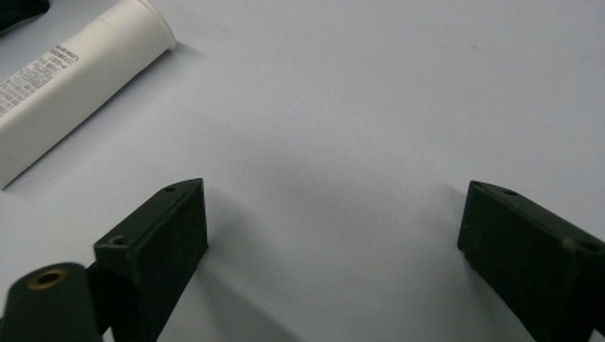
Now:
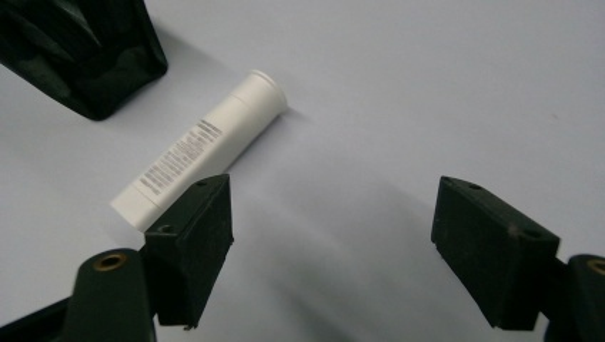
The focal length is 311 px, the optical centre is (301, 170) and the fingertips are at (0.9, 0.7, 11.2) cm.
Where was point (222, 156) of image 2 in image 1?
[83, 87]
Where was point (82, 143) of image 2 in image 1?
out of view
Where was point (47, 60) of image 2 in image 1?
out of view
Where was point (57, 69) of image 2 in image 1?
out of view
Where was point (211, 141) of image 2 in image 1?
[64, 68]
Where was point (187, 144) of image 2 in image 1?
[33, 71]
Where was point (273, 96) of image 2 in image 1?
[152, 24]
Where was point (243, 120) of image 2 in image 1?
[108, 47]
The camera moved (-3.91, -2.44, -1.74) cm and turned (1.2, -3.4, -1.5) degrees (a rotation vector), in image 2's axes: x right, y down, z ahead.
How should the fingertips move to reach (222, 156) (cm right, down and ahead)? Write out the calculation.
Match in image 1: (83, 87)
Lens distortion: small
With the camera's turn undone = (83, 87) rotated by (-1.2, 3.4, 1.5) degrees = (113, 92)
Shift in x = 113 - 222 = -109 px
Pixels from centre = 113 - 301 = -188 px
Depth = (focal length * move right - pixels from centre * move ahead) / shift = (311 * (-3.91) - (-188) * (-1.74)) / (-109) = (-1216.01 - 327.12) / (-109) = -1543.13 / (-109) = 14.2 cm
Right of the camera = (x - centre x) * depth / focal length = (222 - 301) * 14.2 / 311 = -3.6 cm
Down from the camera = (y - centre y) * depth / focal length = (156 - 170) * 14.2 / 311 = -0.6 cm
From the fingertips = (right, down, depth) - fingertips = (-3.6, -0.6, 14.2) - (0.9, 0.7, 11.2) = (-4.5, -1.3, 3.0) cm
Would closing now pinch that exact spot? no
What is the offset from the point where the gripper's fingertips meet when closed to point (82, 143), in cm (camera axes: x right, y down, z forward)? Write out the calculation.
Match in image 1: out of view, so can't triangulate
Estimated depth ≈ 16.6 cm
Right of the camera ≈ -11.9 cm
Down from the camera ≈ -1.5 cm
From the fingertips = (right, down, depth) - fingertips = (-11.9, -1.5, 16.6) - (0.9, 0.7, 11.2) = (-12.8, -2.2, 5.4) cm
Would closing now pinch that exact spot? no
